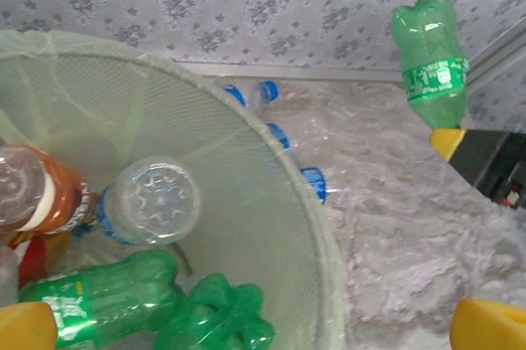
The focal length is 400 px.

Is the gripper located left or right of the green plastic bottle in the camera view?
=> left
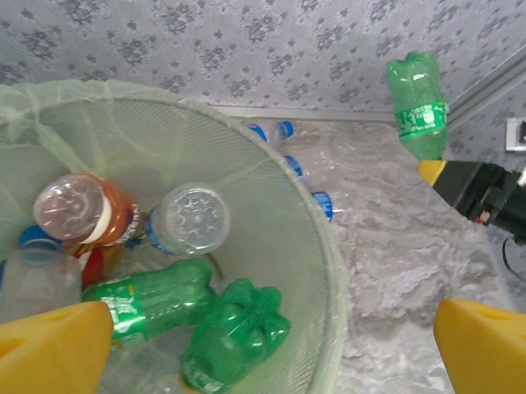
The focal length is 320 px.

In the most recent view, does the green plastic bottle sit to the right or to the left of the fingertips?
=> right
